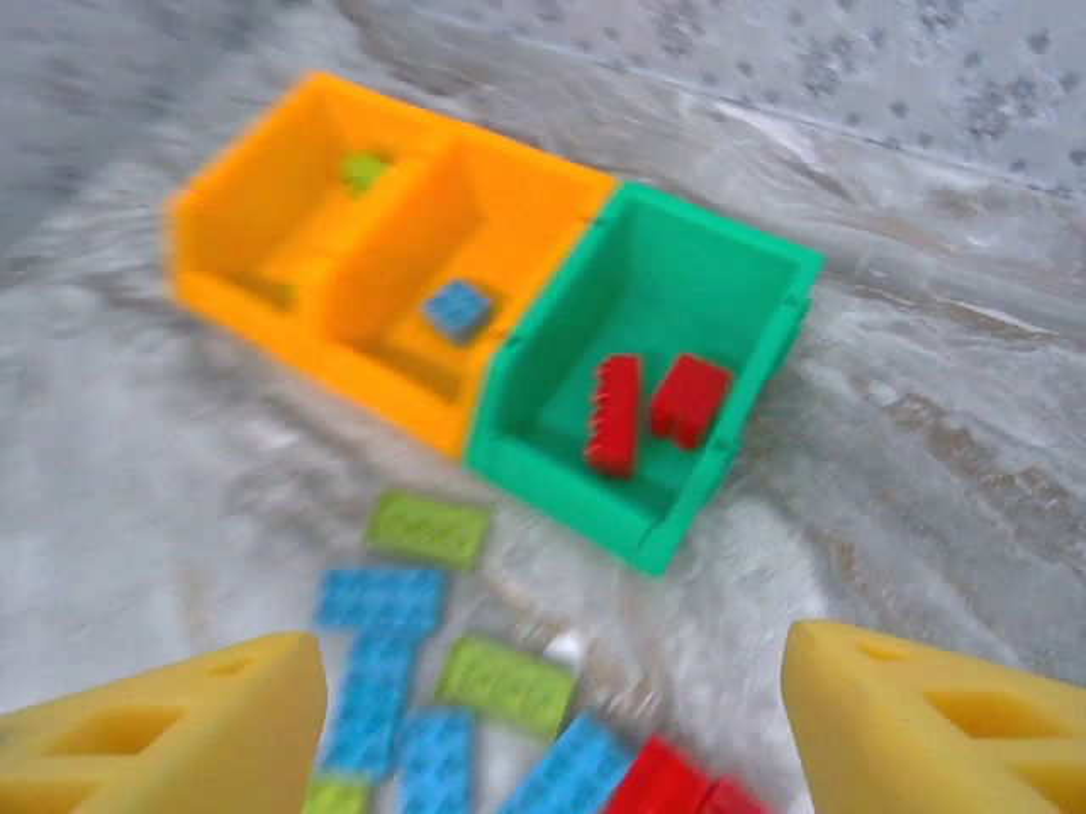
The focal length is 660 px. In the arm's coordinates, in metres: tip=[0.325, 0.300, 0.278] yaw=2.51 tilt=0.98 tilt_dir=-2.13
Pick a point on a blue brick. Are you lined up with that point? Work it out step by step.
Blue brick: at (438, 736)
Where the gripper would land if it went straight down: (609, 751)
Offset right in the image ≈ -0.079 m
Offset up in the image ≈ 0.008 m
Image right, in the arm's axes = (cos(yaw), sin(yaw)) = (cos(2.51), sin(2.51)) = (-0.807, 0.590)
Image up, in the arm's axes = (-sin(yaw), cos(yaw)) = (-0.590, -0.807)
Move = offset right * image right + offset up * image up = -0.079 * (-0.807, 0.590) + 0.008 * (-0.590, -0.807) = (0.059, -0.053) m
Goal = tip + move = (0.325, 0.300) + (0.059, -0.053) = (0.384, 0.247) m
Length of the move = sqrt(0.059^2 + (-0.053)^2) = 0.079 m
Lined up (within 0.02 m)? 0.079 >= 0.02, so no
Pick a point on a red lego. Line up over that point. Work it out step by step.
Red lego: at (688, 399)
Where the gripper would land if it went straight down: (609, 751)
Offset right in the image ≈ 0.053 m
Offset up in the image ≈ 0.169 m
Image right, in the arm's axes = (cos(yaw), sin(yaw)) = (cos(2.51), sin(2.51)) = (-0.807, 0.590)
Image up, in the arm's axes = (-sin(yaw), cos(yaw)) = (-0.590, -0.807)
Move = offset right * image right + offset up * image up = 0.053 * (-0.807, 0.590) + 0.169 * (-0.590, -0.807) = (-0.142, -0.105) m
Goal = tip + move = (0.325, 0.300) + (-0.142, -0.105) = (0.183, 0.195) m
Length of the move = sqrt((-0.142)^2 + (-0.105)^2) = 0.177 m
Lined up already (within 0.02 m)? 0.177 >= 0.02, so no
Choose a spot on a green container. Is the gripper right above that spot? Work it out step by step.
Green container: at (669, 278)
Where the gripper would land if it went straight down: (609, 751)
Offset right in the image ≈ 0.052 m
Offset up in the image ≈ 0.256 m
Image right, in the arm's axes = (cos(yaw), sin(yaw)) = (cos(2.51), sin(2.51)) = (-0.807, 0.590)
Image up, in the arm's axes = (-sin(yaw), cos(yaw)) = (-0.590, -0.807)
Move = offset right * image right + offset up * image up = 0.052 * (-0.807, 0.590) + 0.256 * (-0.590, -0.807) = (-0.193, -0.176) m
Goal = tip + move = (0.325, 0.300) + (-0.193, -0.176) = (0.132, 0.124) m
Length of the move = sqrt((-0.193)^2 + (-0.176)^2) = 0.261 m
Lined up (within 0.02 m)? 0.261 >= 0.02, so no
